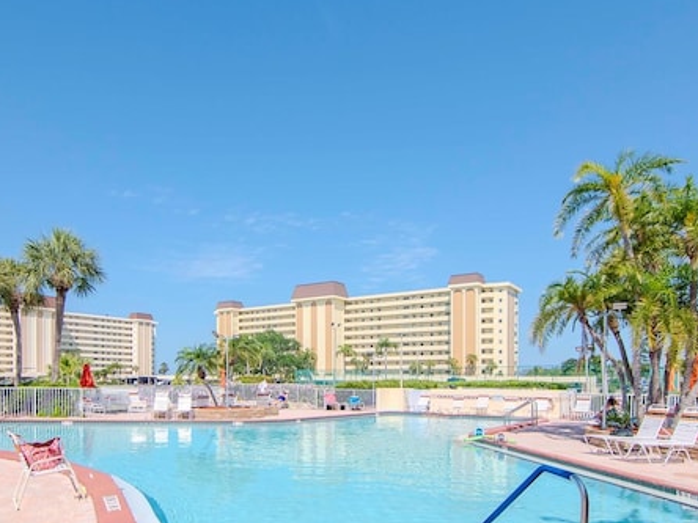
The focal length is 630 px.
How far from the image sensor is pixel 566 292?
1479 cm

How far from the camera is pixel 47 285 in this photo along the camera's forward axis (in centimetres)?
2843

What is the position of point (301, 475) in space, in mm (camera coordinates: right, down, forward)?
(-878, 3886, 11530)

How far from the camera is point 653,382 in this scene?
14050 mm

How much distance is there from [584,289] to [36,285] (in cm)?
2352

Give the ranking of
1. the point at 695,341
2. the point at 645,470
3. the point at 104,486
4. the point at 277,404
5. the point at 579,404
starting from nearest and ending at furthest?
the point at 104,486 < the point at 645,470 < the point at 695,341 < the point at 579,404 < the point at 277,404

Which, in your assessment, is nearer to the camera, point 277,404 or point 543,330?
point 543,330

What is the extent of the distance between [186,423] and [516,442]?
422 inches

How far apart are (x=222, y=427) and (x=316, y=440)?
4.11 meters

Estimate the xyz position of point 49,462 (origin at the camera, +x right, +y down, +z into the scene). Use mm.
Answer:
(-3517, 2362, 7390)

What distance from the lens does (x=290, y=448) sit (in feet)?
50.0

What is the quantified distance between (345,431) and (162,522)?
1188 centimetres

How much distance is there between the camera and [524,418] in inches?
882

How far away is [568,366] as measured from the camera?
159 ft

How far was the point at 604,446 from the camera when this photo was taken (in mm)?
13147

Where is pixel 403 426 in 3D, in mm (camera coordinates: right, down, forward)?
(1768, 5418, 20862)

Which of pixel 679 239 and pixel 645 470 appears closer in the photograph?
pixel 645 470

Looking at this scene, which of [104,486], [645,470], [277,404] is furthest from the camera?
[277,404]

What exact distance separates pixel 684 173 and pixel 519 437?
733cm

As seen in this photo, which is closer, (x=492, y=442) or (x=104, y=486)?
(x=104, y=486)

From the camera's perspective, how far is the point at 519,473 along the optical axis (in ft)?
37.6

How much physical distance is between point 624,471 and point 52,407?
17845 mm

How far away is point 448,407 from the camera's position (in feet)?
82.5
